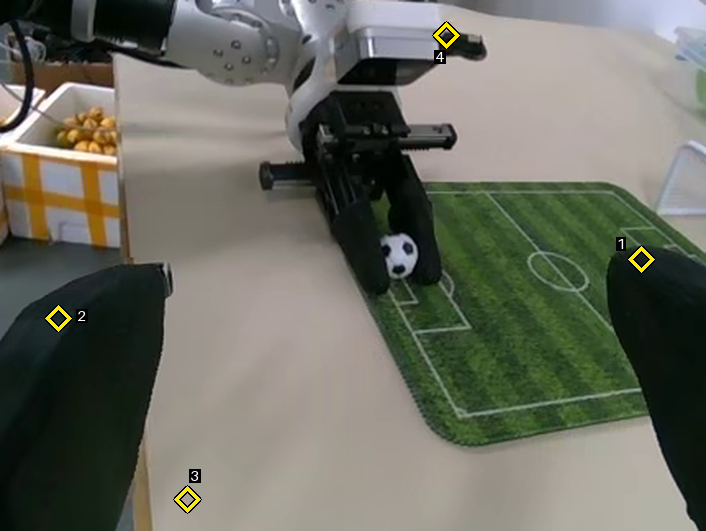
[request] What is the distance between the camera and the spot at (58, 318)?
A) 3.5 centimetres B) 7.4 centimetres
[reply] B) 7.4 centimetres
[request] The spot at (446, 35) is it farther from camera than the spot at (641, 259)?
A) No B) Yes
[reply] B) Yes
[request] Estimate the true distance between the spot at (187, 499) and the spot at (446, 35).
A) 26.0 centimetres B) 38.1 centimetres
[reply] A) 26.0 centimetres
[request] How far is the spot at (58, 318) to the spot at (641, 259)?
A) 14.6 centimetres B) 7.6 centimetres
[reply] B) 7.6 centimetres
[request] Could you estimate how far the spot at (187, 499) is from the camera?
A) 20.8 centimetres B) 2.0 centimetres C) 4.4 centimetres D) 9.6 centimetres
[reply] A) 20.8 centimetres
